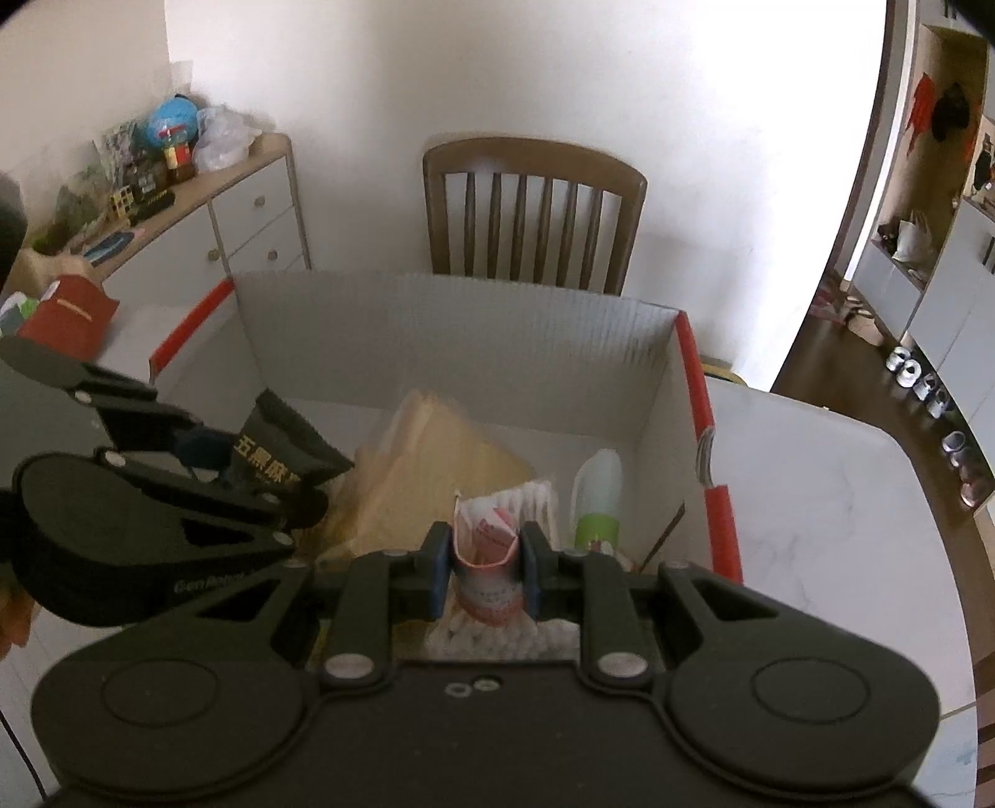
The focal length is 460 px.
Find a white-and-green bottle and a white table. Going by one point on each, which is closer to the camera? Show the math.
White-and-green bottle: pixel (597, 491), depth ≈ 20.3 cm
White table: pixel (809, 473), depth ≈ 28.6 cm
Compare the depths: 20.3 < 28.6
Closer to the camera: white-and-green bottle
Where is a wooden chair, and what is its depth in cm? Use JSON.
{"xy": [534, 158], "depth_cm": 81.7}
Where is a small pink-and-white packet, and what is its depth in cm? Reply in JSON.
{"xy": [485, 547], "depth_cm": 13.2}
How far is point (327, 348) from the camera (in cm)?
28.5
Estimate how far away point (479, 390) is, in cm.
29.1
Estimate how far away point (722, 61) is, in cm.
59.3
